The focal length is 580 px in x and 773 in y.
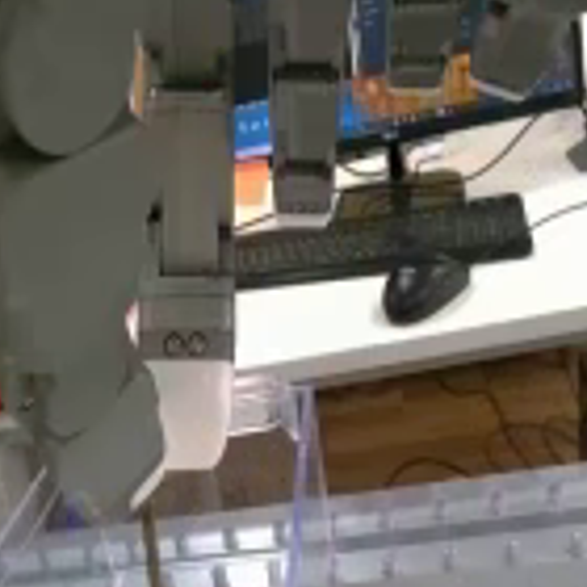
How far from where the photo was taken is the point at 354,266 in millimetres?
707

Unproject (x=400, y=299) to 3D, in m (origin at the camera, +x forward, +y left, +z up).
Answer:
(0.567, -0.104, -0.004)

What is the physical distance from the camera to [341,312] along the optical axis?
24.84 inches

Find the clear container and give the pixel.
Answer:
[299,576]

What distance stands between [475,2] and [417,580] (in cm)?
73.2

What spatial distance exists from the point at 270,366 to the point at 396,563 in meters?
0.328

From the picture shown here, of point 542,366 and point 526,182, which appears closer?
point 526,182

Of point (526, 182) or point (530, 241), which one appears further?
point (526, 182)

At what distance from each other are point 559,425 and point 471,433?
0.779ft

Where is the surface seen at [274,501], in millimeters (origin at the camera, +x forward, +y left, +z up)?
(254, 8, -69)

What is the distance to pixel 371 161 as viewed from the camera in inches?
46.42

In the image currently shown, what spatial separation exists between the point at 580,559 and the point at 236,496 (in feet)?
0.469

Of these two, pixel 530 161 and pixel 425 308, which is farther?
pixel 530 161

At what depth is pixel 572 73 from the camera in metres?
0.804

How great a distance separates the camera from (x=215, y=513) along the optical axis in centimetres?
26.4

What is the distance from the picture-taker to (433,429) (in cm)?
174.4

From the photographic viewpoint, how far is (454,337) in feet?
1.790

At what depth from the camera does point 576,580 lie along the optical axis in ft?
0.770
